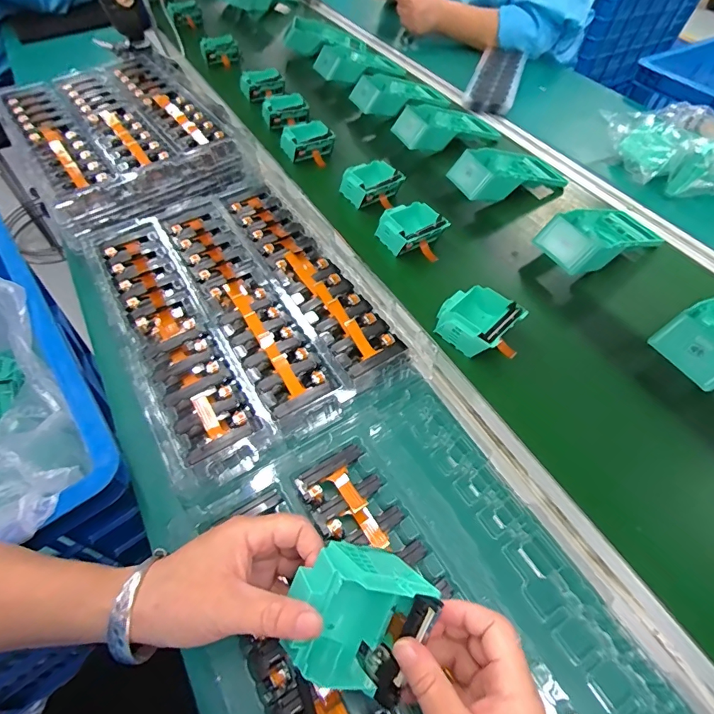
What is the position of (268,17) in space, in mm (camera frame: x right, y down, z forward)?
(-246, -942, 1185)

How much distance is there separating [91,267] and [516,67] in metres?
0.954

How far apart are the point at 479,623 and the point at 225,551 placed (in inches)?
6.33

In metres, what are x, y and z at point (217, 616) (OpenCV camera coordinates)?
(-0.077, 0.143, 0.235)

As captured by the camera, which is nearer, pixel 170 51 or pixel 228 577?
pixel 228 577

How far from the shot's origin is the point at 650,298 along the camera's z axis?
1.822 feet

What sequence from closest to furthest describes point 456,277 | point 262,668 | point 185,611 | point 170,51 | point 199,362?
point 185,611, point 262,668, point 199,362, point 456,277, point 170,51

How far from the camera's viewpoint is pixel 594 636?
0.328 meters

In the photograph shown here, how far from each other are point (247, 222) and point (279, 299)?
148 millimetres

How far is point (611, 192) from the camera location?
2.322 ft

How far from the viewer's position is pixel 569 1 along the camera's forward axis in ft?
3.004

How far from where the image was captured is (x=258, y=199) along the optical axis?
0.588m

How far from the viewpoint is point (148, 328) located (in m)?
0.466

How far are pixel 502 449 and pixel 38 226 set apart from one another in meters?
2.007

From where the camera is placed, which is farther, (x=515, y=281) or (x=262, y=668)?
(x=515, y=281)

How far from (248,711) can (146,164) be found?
0.606 meters

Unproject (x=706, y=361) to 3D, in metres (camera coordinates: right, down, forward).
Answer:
(0.371, 0.005, 0.452)

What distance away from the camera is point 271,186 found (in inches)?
23.83

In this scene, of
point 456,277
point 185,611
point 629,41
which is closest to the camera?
point 185,611

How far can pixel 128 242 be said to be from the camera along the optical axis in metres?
0.537

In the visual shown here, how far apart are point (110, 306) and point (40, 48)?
1041 millimetres

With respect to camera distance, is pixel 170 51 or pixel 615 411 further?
pixel 170 51

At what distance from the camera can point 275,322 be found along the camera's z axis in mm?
460
